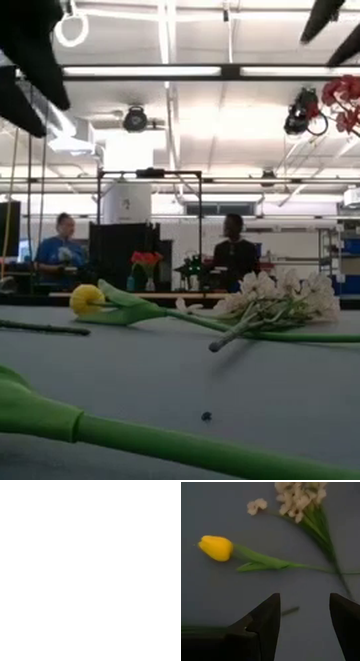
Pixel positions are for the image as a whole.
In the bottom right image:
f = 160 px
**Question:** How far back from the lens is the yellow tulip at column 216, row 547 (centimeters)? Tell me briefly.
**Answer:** Roughly 23.2 centimetres.

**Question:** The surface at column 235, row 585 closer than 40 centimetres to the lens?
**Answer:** Yes

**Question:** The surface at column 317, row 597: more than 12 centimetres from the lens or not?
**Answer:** Yes

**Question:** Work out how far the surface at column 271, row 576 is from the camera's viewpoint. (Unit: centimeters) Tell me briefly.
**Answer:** That's 27.2 centimetres.

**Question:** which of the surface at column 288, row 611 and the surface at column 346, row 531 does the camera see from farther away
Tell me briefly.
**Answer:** The surface at column 346, row 531 sits farther back.

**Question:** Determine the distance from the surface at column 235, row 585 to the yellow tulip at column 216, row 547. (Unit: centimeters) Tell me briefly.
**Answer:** They're about 6.2 centimetres apart.

